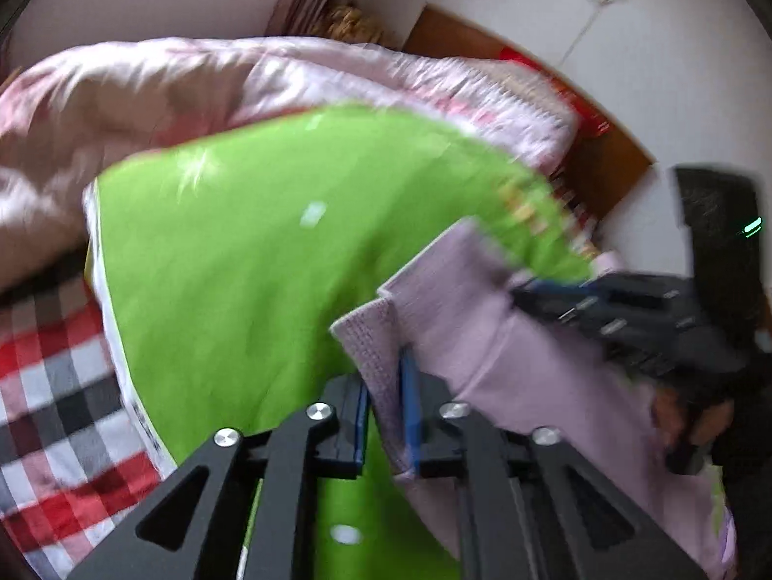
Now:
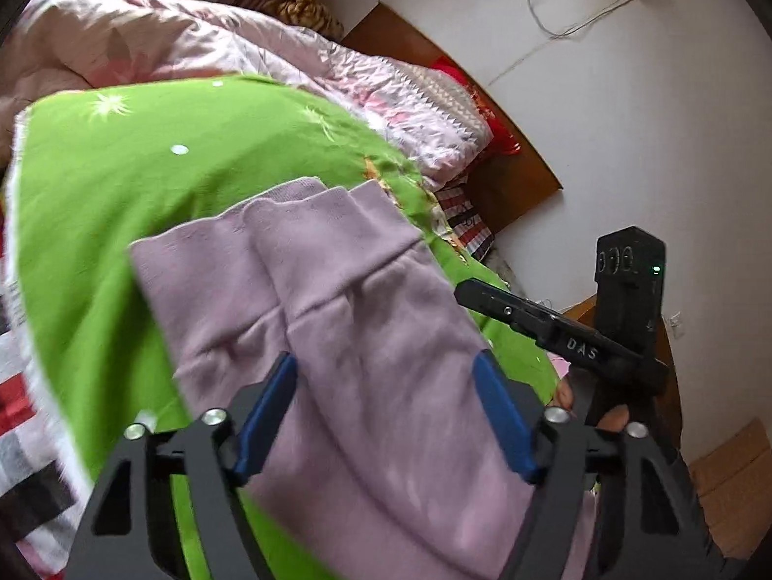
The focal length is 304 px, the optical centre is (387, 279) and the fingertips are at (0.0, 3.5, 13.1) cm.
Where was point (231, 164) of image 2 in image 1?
[380, 224]
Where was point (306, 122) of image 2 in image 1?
[434, 153]
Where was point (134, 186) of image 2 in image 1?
[269, 269]
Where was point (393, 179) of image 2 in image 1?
[534, 197]
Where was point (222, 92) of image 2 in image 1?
[324, 134]
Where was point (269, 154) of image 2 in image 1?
[415, 204]
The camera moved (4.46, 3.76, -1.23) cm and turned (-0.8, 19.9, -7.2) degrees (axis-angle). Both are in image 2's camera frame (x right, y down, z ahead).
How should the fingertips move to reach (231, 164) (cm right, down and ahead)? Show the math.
Match in image 1: (380, 224)
Lens distortion: too large to triangulate
Estimated depth ≈ 16.8 cm
Right of the camera ≈ -10.1 cm
Down from the camera ≈ -7.4 cm
From the fingertips = (right, down, depth) - fingertips = (-10.1, -7.4, 16.8) - (0.0, 3.5, 13.1) = (-10.1, -10.9, 3.7) cm
If I closed now, would that point be between the fingertips? no
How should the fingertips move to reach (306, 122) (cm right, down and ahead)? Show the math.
Match in image 1: (434, 153)
Lens distortion: too large to triangulate
Estimated depth ≈ 24.7 cm
Right of the camera ≈ -7.4 cm
Down from the camera ≈ -14.5 cm
From the fingertips = (right, down, depth) - fingertips = (-7.4, -14.5, 24.7) - (0.0, 3.5, 13.1) = (-7.4, -18.0, 11.6) cm
If I closed now, would that point be between the fingertips? no
